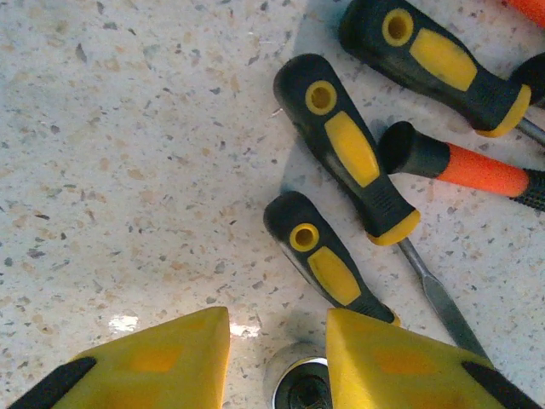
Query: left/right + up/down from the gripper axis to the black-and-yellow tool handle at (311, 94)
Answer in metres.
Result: It's 0.008 metres right and 0.059 metres up in the gripper's frame.
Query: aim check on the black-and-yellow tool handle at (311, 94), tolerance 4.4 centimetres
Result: nope
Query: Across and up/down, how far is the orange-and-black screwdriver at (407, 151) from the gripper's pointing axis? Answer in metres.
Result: The in-plane displacement from the gripper axis to the orange-and-black screwdriver at (407, 151) amounts to 0.036 metres right and 0.044 metres up.
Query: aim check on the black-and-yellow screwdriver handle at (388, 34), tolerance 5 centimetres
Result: nope
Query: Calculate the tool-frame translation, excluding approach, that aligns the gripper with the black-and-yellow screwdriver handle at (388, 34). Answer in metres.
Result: Shift 0.028 metres right and 0.073 metres up.
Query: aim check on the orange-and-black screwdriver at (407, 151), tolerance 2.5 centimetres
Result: nope
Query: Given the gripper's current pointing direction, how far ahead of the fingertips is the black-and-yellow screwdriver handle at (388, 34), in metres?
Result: Around 0.027 metres forward.
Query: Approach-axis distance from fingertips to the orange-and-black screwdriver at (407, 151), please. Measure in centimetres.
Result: 2.2 centimetres along the approach axis.
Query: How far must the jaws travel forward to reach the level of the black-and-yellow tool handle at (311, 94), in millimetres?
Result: Close to 21 millimetres.
